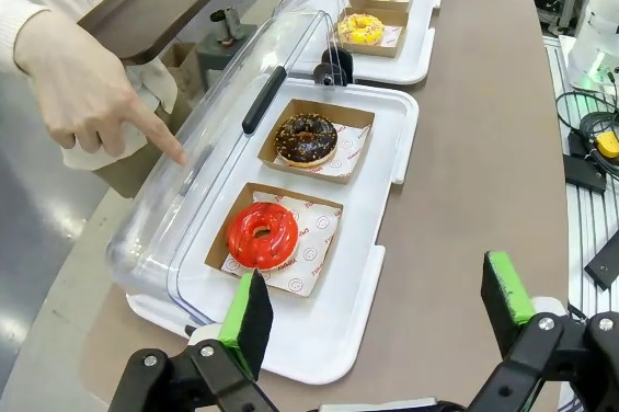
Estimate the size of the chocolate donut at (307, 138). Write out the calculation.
Actual size ≈ 9.0 cm
Edges: (275, 140), (336, 140)
Size in the image = 336 - 275 = 61 px
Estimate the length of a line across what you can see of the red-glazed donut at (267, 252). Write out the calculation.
Actual size ≈ 8.8 cm
Edges: (227, 236), (297, 236)
Size in the image = 297 - 227 = 70 px
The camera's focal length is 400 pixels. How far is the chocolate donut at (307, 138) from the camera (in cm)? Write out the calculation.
Depth = focal length · actual size / size in the image = 400 · 9.0 / 61 = 59.0 cm
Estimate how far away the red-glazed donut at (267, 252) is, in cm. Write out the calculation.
Depth = focal length · actual size / size in the image = 400 · 8.8 / 70 = 50.3 cm
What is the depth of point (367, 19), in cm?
77.1
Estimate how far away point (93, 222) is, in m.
1.56
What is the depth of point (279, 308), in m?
0.45
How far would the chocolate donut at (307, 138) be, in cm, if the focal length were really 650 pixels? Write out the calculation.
Depth = focal length · actual size / size in the image = 650 · 9.0 / 61 = 95.9 cm
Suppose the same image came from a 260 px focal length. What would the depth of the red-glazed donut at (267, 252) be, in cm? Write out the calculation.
Depth = focal length · actual size / size in the image = 260 · 8.8 / 70 = 32.7 cm
